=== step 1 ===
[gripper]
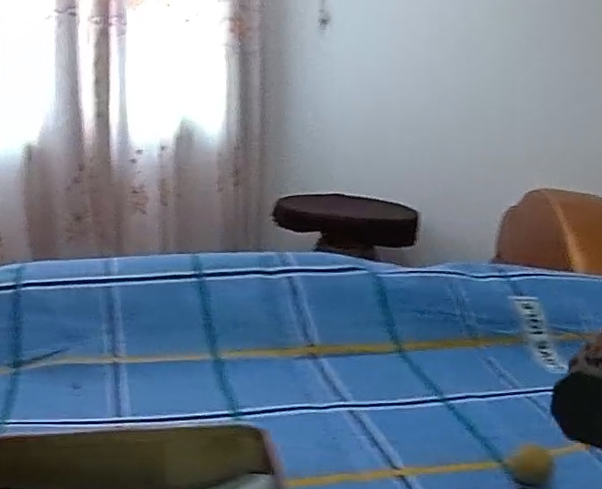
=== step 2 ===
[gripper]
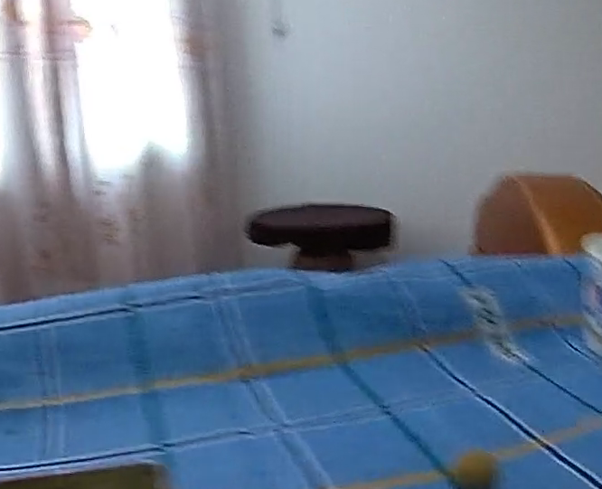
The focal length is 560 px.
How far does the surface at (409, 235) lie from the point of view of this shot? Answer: 2.60 m
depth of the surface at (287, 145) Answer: 2.65 m
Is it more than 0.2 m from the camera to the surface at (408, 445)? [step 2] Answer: yes
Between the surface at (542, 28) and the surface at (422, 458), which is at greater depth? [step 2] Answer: the surface at (542, 28)
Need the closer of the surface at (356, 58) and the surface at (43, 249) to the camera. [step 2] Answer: the surface at (43, 249)
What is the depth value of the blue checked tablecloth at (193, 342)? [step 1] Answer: 0.42 m
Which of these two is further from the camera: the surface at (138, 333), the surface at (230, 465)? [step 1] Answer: the surface at (138, 333)
